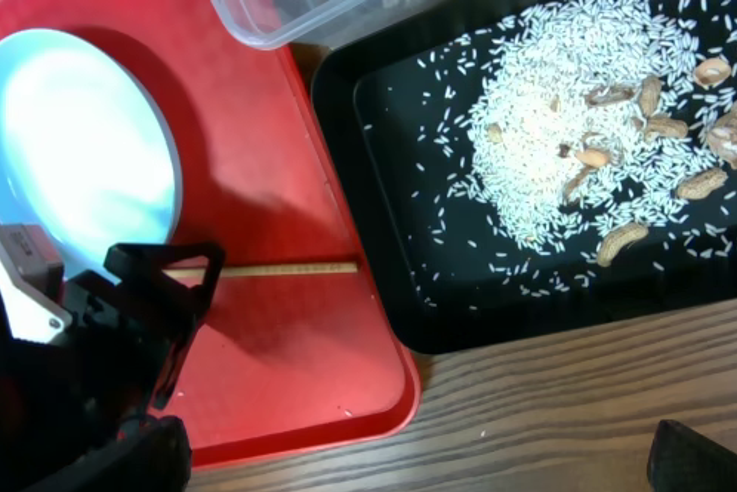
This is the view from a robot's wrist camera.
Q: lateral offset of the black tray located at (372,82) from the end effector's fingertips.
3.0 cm to the left.
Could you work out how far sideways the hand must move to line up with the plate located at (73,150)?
26.4 cm to the left.
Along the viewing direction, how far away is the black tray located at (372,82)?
29.6 cm.
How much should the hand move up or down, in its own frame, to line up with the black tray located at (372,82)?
5.1 cm up.
